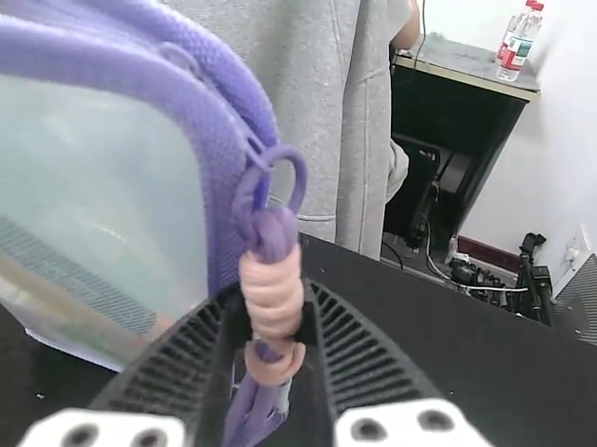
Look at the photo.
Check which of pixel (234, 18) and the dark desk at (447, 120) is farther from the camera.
the dark desk at (447, 120)
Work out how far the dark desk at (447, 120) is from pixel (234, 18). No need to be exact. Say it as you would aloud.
fifty-one inches
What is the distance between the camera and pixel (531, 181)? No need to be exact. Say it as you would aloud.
sixty-two inches
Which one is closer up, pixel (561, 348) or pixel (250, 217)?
pixel (250, 217)
